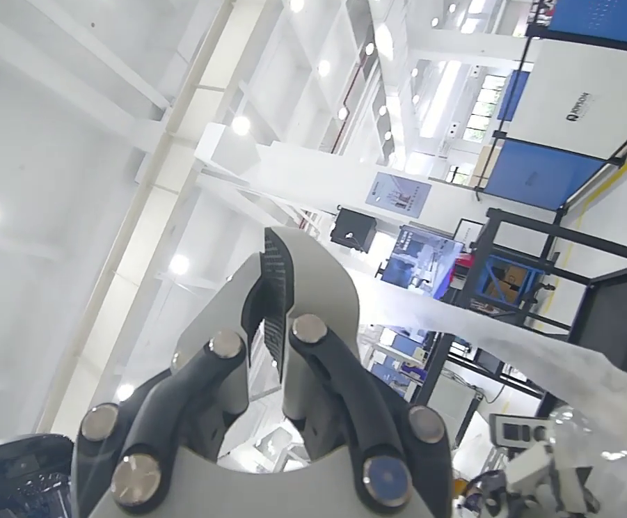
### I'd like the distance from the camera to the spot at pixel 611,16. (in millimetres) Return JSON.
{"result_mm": 1954}

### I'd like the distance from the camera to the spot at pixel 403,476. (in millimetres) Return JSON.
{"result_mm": 62}

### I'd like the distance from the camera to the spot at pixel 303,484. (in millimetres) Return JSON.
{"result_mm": 61}

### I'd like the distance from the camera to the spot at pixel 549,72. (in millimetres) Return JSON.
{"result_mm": 2567}

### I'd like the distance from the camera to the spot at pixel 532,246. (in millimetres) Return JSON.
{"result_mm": 3832}

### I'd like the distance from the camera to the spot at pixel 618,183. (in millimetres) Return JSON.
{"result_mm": 2948}

